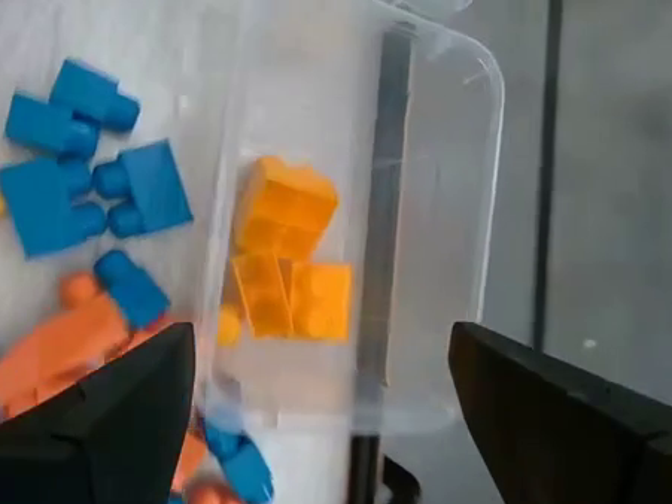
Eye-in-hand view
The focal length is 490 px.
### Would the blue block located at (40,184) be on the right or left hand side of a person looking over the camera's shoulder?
left

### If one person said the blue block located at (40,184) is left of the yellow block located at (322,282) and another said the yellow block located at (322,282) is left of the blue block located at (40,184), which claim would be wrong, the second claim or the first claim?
the second claim

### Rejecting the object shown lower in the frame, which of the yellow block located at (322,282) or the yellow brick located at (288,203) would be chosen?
the yellow brick

